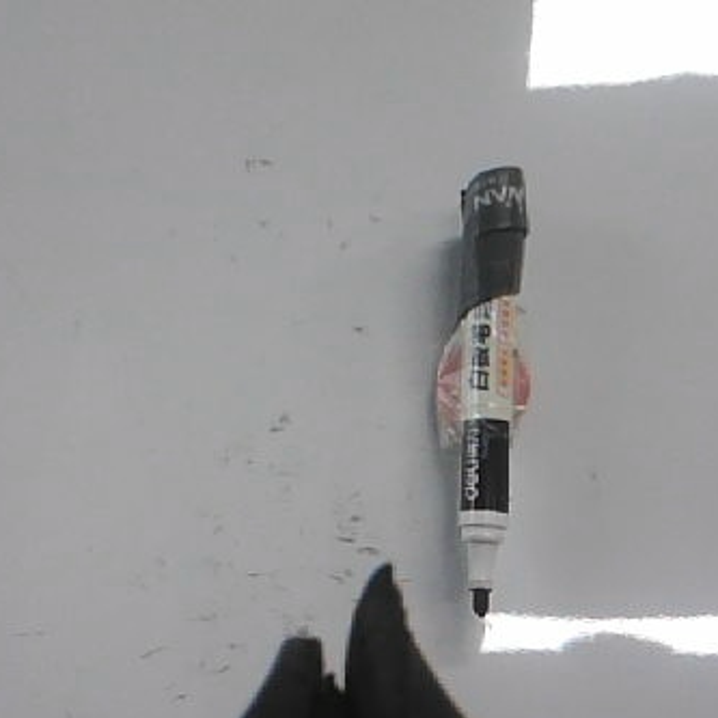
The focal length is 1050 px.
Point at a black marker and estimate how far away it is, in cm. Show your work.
Position in the image: (492, 199)
Edges: (481, 615), (496, 169)
Apparent size = sqrt((496 - 481)**2 + (615 - 169)**2) = 446 px
Physical size ~ 13.9 cm
Depth = focal length * physical size / apparent size = 1050 * 13.9 / 446 = 32.7 cm
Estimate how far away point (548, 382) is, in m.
0.351
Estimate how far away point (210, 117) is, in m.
0.380
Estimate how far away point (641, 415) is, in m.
0.346
